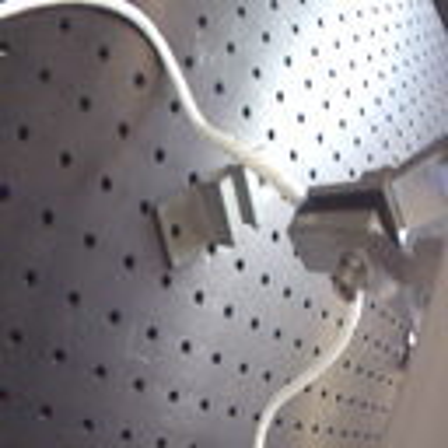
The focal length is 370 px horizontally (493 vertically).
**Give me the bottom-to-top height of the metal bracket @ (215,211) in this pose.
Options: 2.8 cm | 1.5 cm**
2.8 cm

